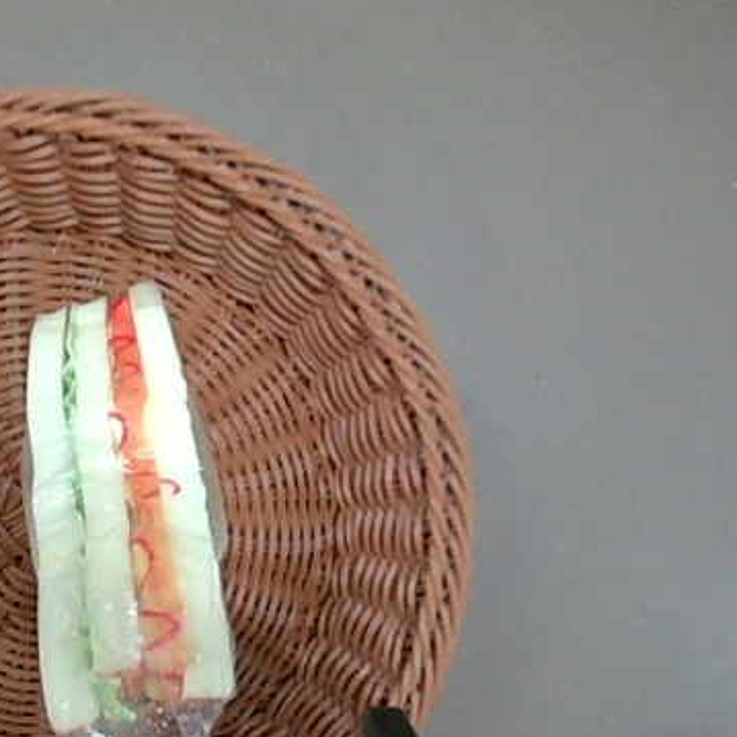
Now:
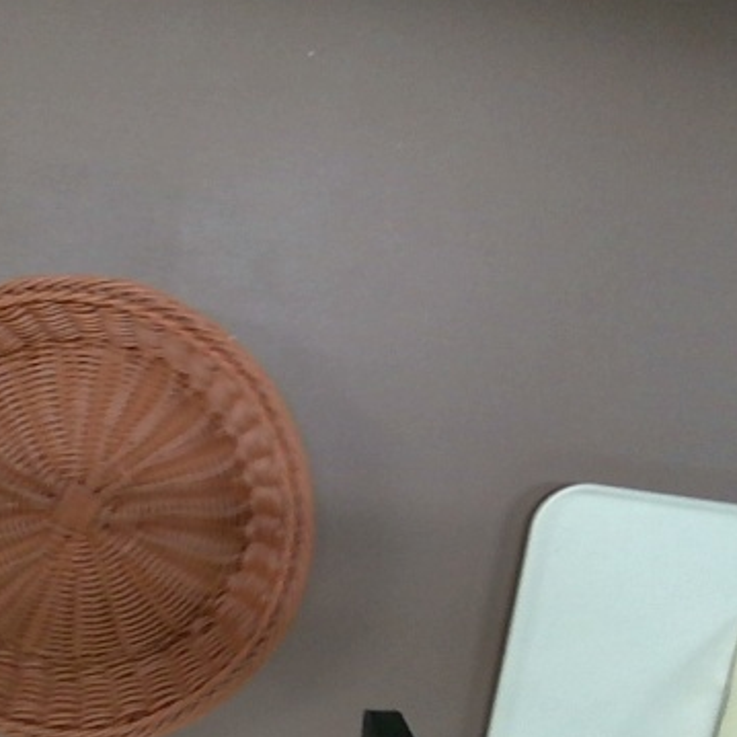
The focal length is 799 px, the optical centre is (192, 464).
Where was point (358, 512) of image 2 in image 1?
[462, 687]
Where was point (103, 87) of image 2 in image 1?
out of view
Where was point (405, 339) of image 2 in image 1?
[631, 464]
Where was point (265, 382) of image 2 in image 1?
[463, 445]
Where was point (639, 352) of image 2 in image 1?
out of view
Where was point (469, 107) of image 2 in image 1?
out of view
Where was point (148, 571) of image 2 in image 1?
hidden
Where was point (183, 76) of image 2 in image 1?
out of view
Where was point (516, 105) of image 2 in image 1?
out of view
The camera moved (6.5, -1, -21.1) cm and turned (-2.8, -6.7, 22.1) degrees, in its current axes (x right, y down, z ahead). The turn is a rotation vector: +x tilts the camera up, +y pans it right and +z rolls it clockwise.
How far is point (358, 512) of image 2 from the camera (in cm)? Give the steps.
In image 1: (462, 687)
Lens distortion: small
Corrected for the turn = (462, 687) rotated by (2.8, 6.7, -22.1) degrees = (627, 516)
Parallax in x = 627 - 358 = 269 px
Pixels from centre = 627 - 192 = 435 px
Depth = (focal length * move right - pixels from centre * move ahead) / parallax = (799 * 6.5 - 435 * (-21.1)) / 269 = (5193.5 - (-9178.5)) / 269 = 14372 / 269 = 53.4 cm
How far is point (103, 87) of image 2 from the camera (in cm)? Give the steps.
In image 1: out of view, so can't triangulate
Depth ~ 49.9 cm
